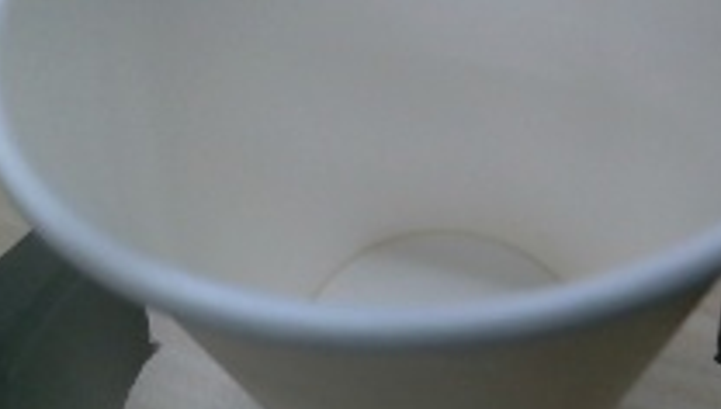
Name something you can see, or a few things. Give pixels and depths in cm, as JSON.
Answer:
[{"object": "single white paper cup", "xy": [448, 154], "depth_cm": 12.9}]

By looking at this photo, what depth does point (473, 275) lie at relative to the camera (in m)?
0.14

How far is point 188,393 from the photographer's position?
136 millimetres

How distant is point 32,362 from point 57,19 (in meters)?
0.03

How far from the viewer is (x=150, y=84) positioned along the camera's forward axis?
0.09m

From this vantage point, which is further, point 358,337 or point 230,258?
point 230,258

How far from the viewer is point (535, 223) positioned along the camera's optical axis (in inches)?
5.30

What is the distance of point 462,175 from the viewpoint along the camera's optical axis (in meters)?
0.13

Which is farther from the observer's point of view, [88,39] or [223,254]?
[223,254]

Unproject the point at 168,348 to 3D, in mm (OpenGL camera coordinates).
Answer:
(-36, -27, -143)

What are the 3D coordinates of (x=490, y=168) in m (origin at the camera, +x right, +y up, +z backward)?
(0.022, 0.006, -0.129)

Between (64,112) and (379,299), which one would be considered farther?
(379,299)

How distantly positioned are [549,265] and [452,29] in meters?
0.05

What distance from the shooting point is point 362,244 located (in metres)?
0.15

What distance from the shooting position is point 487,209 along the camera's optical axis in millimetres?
139

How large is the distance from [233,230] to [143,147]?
28mm

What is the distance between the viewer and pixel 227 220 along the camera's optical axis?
0.11 m

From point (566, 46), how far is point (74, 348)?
7.4 cm
